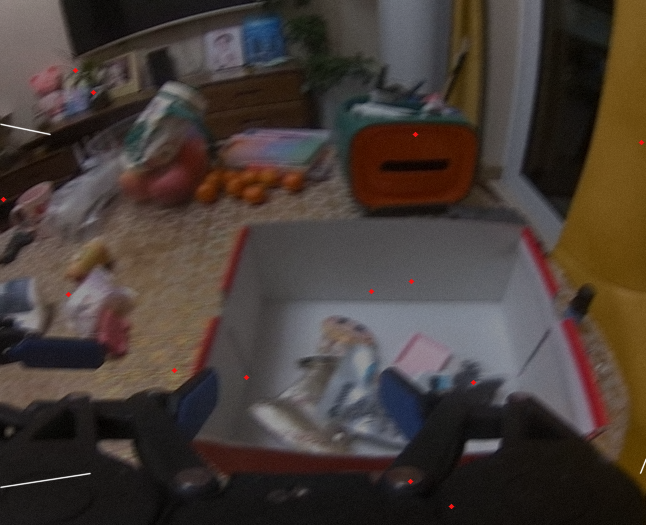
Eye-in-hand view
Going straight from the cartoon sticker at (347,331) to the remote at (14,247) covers 725 millimeters.
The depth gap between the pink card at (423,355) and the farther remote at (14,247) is 217 millimeters.
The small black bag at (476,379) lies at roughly 286 millimeters from the camera.
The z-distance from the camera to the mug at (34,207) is 536 millimeters.
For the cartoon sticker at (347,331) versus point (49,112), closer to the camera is the cartoon sticker at (347,331).
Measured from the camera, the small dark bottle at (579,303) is 314 millimeters away.
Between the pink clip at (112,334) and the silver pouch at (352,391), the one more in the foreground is the silver pouch.
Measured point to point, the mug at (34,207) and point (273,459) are 691 millimeters apart.
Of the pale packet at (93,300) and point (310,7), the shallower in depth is the pale packet at (93,300).
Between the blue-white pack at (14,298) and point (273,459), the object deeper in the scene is the blue-white pack at (14,298).
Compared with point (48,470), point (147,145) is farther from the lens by 493 millimeters.
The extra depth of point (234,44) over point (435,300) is 1265 millimeters.
